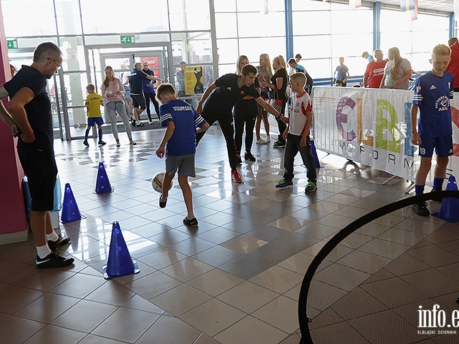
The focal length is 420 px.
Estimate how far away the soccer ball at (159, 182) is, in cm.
535.5
